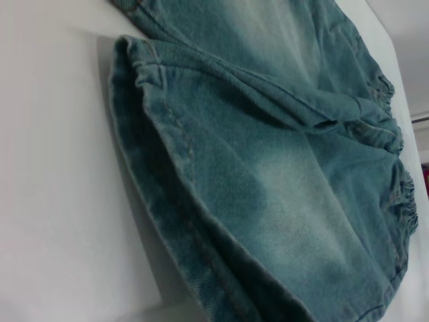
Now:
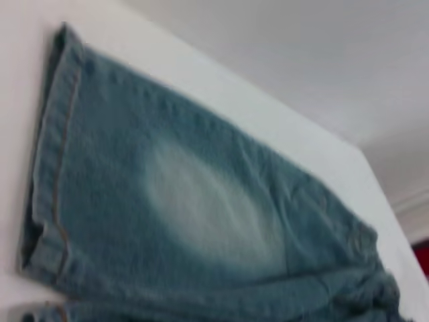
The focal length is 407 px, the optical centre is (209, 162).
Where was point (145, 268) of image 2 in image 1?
[206, 37]
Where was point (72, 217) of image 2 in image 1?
out of view
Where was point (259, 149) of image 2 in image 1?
out of view
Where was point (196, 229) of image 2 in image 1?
[248, 23]
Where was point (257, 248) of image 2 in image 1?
[297, 63]
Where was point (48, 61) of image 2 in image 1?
out of view
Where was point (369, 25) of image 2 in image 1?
out of view
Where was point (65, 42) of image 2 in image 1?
out of view
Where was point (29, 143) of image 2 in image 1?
out of view
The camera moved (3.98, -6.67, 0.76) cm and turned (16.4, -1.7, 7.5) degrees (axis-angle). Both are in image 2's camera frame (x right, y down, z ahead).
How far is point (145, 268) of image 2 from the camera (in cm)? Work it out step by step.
Match in image 1: (206, 37)
Lens distortion: small
Without the rotation = (206, 37) rotated by (-16.4, 1.7, -7.5) degrees = (210, 158)
Shift in y = 158 - 268 = -110 px
Pixels from centre = 158 - 162 = -4 px
Depth = (focal length * move down - pixels from centre * move ahead) / shift = (407 * (-6.67) - (-4) * 0.76) / (-110) = (-2714.69 - (-3.04)) / (-110) = -2711.65 / (-110) = 24.7 cm
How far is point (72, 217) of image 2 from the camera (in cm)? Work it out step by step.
Match in image 1: out of view, so can't triangulate
Estimated depth ~ 22.4 cm
